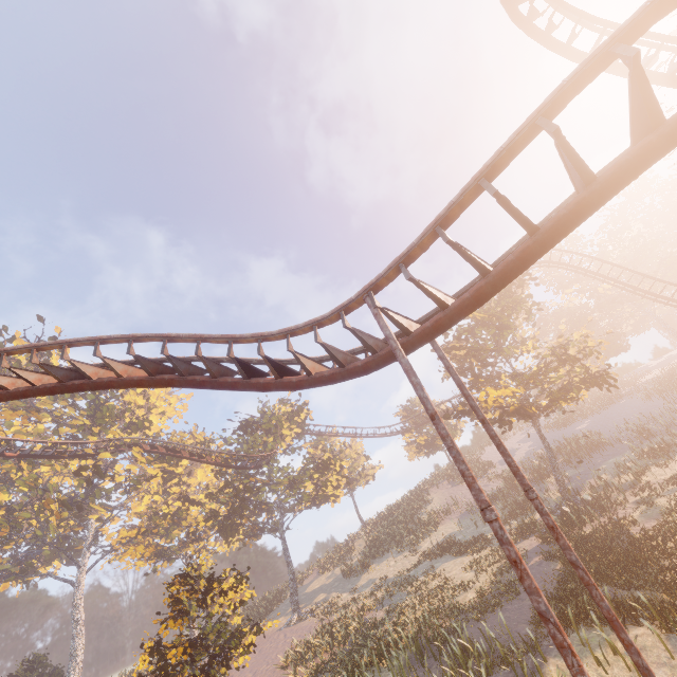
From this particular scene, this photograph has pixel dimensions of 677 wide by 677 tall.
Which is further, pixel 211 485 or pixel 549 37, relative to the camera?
pixel 211 485

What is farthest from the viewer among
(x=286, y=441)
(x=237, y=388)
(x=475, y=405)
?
(x=286, y=441)

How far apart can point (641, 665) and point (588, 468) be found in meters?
27.7

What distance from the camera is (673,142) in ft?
14.4

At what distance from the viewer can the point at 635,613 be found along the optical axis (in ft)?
33.4

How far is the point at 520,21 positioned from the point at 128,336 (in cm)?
1755

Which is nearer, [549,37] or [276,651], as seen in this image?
[549,37]

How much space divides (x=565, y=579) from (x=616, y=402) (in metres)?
39.2

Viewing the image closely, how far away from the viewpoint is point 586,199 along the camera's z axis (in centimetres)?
482

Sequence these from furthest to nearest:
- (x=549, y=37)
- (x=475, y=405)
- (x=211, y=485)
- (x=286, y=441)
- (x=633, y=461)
(x=211, y=485) > (x=286, y=441) > (x=633, y=461) > (x=549, y=37) > (x=475, y=405)

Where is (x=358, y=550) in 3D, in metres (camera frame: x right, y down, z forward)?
(2.24, 24.28, 38.75)

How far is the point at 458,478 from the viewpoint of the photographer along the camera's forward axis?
44875mm

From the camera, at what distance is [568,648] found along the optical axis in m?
3.54

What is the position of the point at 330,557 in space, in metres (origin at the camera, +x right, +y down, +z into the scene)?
(-1.03, 28.49, 43.94)

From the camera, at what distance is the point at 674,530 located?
14336 mm

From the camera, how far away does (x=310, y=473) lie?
33.5m

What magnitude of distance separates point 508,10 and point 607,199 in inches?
534

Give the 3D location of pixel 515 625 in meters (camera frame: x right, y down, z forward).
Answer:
(7.02, 11.37, 13.41)

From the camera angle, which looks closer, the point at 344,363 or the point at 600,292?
the point at 344,363

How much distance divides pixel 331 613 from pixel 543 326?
57.8m

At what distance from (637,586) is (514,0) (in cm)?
2170

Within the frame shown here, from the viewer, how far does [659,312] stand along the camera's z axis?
7481 cm

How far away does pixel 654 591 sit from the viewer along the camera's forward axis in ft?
38.1
